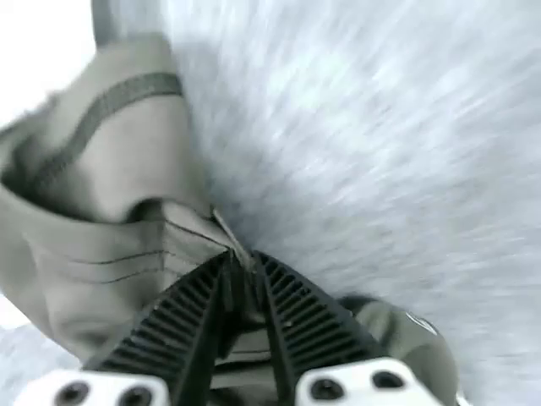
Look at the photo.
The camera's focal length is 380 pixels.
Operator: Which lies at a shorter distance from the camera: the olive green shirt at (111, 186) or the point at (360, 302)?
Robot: the olive green shirt at (111, 186)
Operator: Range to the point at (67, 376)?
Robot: approx. 74 mm
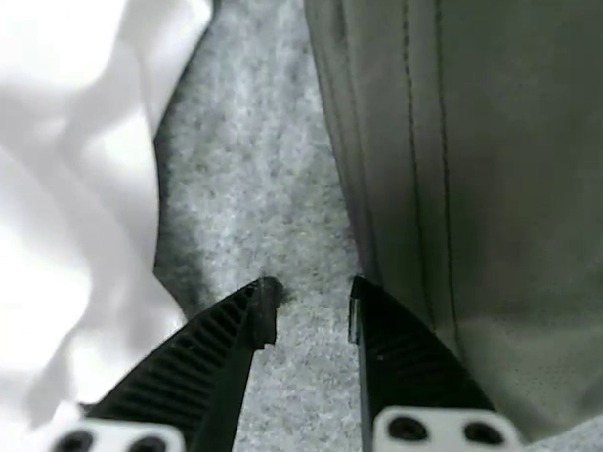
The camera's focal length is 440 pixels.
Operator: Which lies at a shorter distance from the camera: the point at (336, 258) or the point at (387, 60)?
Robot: the point at (387, 60)
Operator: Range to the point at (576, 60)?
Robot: approx. 99 mm
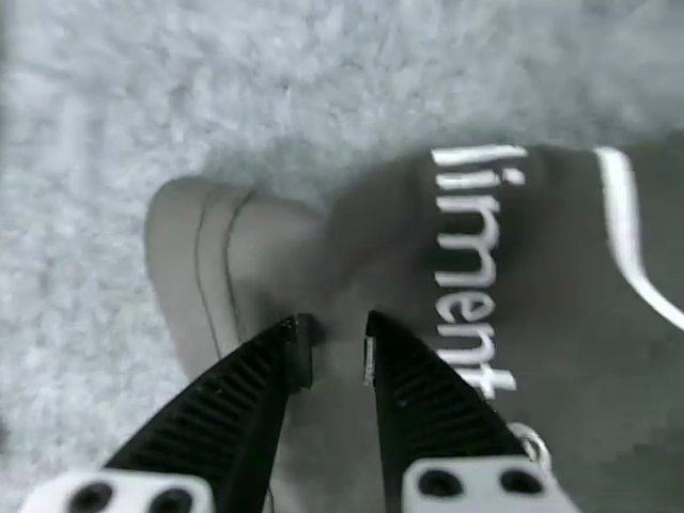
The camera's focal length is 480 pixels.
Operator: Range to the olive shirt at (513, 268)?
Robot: approx. 117 mm
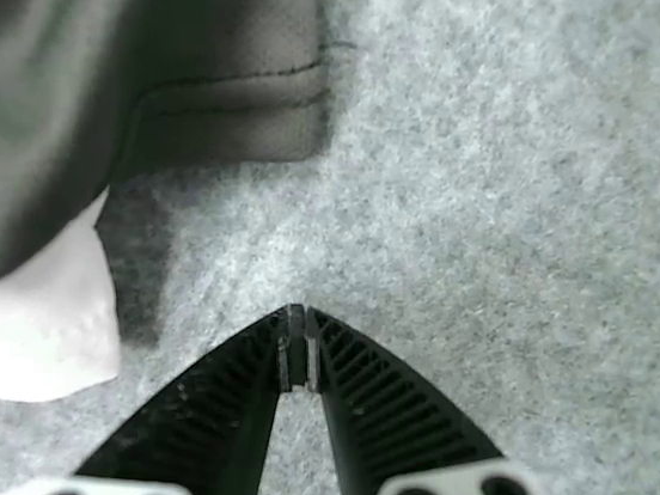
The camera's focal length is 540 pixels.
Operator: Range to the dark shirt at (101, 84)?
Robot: approx. 75 mm
